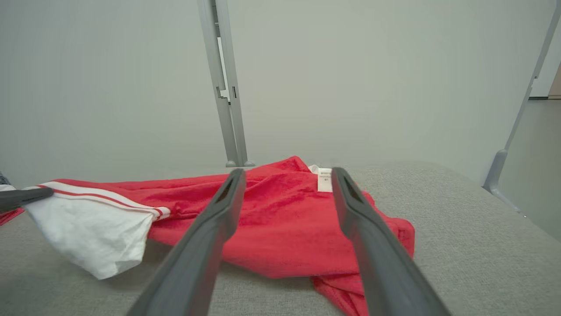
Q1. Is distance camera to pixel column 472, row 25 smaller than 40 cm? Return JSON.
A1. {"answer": false}

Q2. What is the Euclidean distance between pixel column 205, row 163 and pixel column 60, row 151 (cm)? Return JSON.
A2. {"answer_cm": 56.5}

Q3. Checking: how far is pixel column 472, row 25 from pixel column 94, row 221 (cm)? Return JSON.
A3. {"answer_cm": 96.1}

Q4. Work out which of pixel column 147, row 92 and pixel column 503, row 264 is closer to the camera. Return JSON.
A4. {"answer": "pixel column 503, row 264"}

